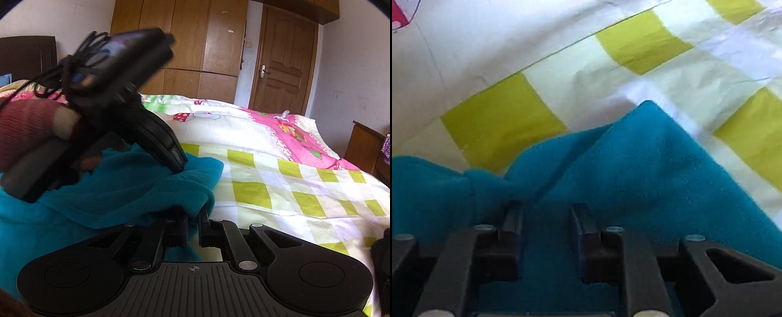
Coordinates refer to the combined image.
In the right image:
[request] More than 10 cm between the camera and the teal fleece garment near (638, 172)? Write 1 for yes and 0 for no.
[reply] 1
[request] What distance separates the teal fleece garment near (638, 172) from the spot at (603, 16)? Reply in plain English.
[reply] It comes to 13.6 cm.
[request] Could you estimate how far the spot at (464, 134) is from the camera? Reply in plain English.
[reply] I'd say 18.9 cm.
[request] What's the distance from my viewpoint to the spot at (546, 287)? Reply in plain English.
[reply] The depth is 13.4 cm.
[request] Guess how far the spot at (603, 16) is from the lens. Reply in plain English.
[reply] 24.0 cm or so.
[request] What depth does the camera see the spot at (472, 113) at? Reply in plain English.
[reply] Its depth is about 19.5 cm.
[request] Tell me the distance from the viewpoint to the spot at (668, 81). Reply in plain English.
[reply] I'd say 21.0 cm.
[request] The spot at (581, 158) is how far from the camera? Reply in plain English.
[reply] About 15.6 cm.
